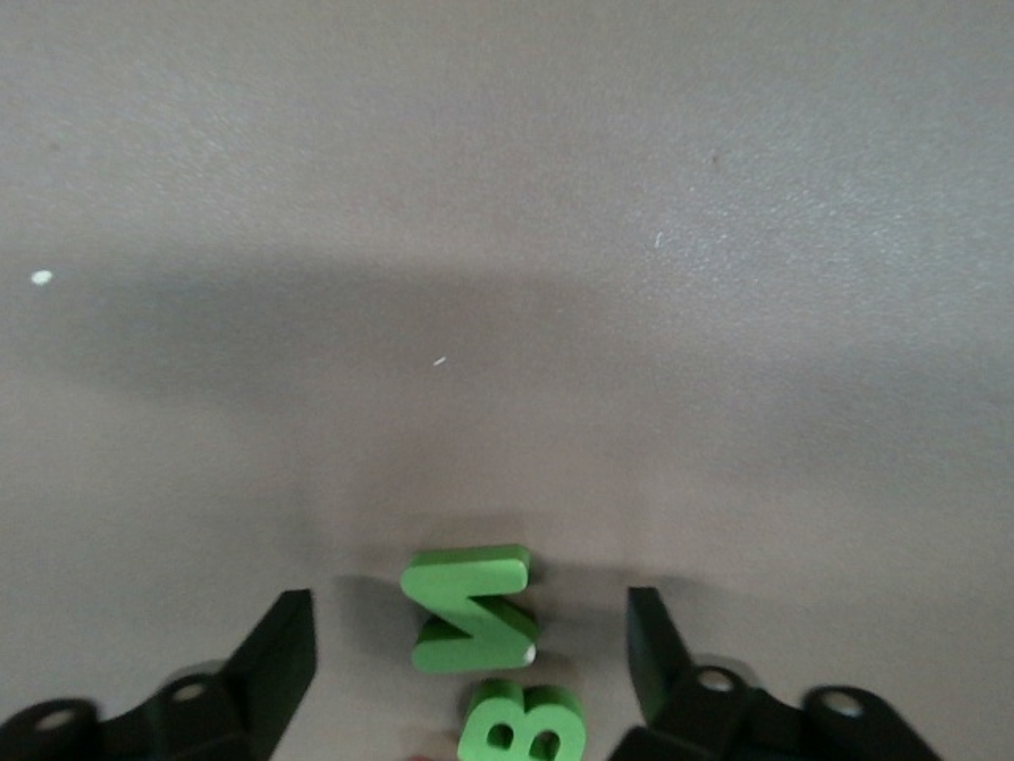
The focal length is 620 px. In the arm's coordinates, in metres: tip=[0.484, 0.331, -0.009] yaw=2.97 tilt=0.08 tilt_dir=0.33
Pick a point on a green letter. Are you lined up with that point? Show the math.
Green letter: pixel (480, 633)
Spot straight below the gripper: (470, 606)
Error right in the image ≈ 0.004 m
Error up in the image ≈ -0.002 m
Image right, in the arm's axes = (cos(yaw), sin(yaw)) = (cos(2.97), sin(2.97)) = (-0.985, 0.171)
Image up, in the arm's axes = (-sin(yaw), cos(yaw)) = (-0.171, -0.985)
Move = error right · image right + error up · image up = 0.004 · (-0.985, 0.171) + (-0.002) · (-0.171, -0.985) = (-0.004, 0.003) m
New position = tip + move = (0.484, 0.331) + (-0.004, 0.003) = (0.480, 0.334) m
Length of the move = √((-0.004)² + 0.003²) = 0.005 m
Lined up (within 0.02 m)? 0.005 < 0.02, so yes
